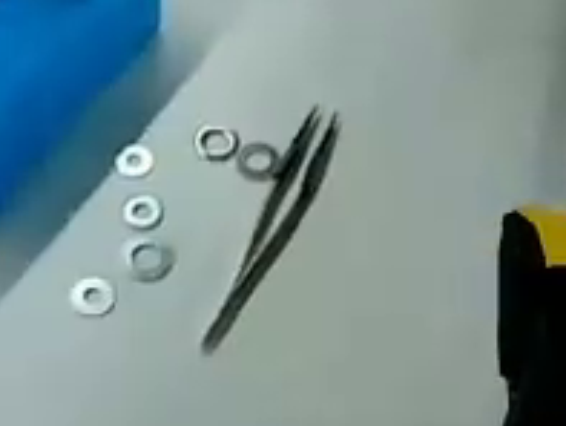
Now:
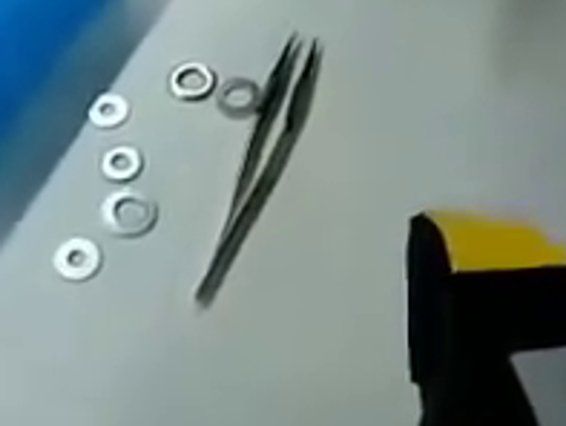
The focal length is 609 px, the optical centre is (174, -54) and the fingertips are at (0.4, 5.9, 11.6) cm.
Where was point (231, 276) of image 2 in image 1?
[238, 325]
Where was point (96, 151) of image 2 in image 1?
[119, 198]
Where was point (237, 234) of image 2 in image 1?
[246, 287]
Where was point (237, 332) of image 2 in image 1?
[244, 375]
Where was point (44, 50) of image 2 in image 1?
[78, 97]
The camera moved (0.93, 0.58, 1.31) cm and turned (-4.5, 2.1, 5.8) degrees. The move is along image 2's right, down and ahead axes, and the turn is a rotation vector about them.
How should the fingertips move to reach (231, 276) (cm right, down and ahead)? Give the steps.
Match in image 1: (238, 325)
Lens distortion: too large to triangulate
Depth by eye ≈ 18.1 cm
Right of the camera ≈ 1.9 cm
Down from the camera ≈ 11.0 cm
Offset = (right, down, depth) - fingertips = (1.9, 11.0, 18.1) - (0.4, 5.9, 11.6) = (1.5, 5.1, 6.5) cm
Between the fingers? no
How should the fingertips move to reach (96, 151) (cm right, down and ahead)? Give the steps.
Match in image 1: (119, 198)
Lens distortion: too large to triangulate
Depth by eye ≈ 22.3 cm
Right of the camera ≈ -3.0 cm
Down from the camera ≈ 7.8 cm
Offset = (right, down, depth) - fingertips = (-3.0, 7.8, 22.3) - (0.4, 5.9, 11.6) = (-3.4, 1.9, 10.7) cm
Between the fingers? no
